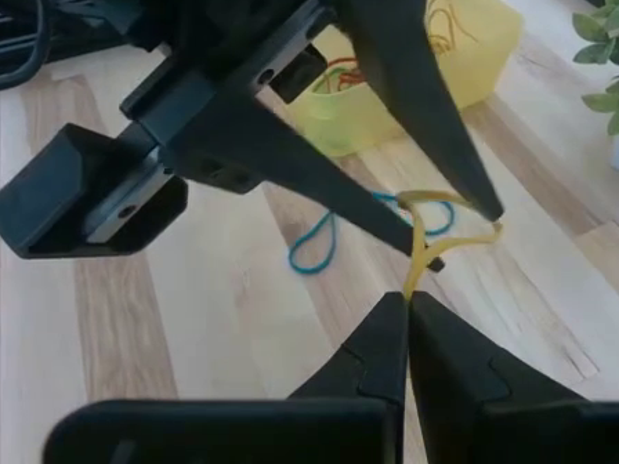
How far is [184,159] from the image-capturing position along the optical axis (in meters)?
0.12

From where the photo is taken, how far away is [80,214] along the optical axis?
135mm

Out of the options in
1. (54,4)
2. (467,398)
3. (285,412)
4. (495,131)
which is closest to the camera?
(285,412)

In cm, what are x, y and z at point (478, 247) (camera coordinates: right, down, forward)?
(11.3, 1.1, 28.8)

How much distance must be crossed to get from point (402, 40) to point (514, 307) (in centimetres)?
20.1

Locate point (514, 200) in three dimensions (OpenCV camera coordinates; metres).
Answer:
(0.148, -0.022, 0.308)

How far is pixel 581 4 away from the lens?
0.45 meters

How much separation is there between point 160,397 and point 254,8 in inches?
8.33

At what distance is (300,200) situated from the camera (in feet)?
1.07

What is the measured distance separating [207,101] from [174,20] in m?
0.02

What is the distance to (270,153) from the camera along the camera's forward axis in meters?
0.12

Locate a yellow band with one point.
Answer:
[424,250]

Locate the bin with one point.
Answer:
[362,76]

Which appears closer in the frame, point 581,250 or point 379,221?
point 379,221

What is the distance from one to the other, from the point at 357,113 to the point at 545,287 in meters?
0.17

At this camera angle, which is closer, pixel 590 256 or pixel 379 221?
pixel 379 221

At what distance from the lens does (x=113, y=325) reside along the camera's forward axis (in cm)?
28.5

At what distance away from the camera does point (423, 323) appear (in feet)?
0.28

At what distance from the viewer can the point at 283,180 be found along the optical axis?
12.5cm
